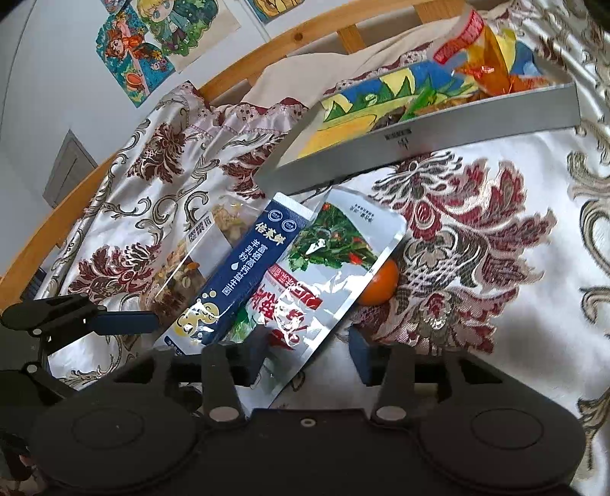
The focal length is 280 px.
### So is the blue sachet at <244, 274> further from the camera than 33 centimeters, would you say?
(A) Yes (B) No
B

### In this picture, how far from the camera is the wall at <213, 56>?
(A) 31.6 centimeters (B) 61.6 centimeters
B

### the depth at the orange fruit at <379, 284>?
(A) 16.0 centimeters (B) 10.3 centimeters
A

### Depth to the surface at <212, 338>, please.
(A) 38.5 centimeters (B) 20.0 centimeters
B

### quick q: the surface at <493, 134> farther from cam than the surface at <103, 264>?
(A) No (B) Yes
A

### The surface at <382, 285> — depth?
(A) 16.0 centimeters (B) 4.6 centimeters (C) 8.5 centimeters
A

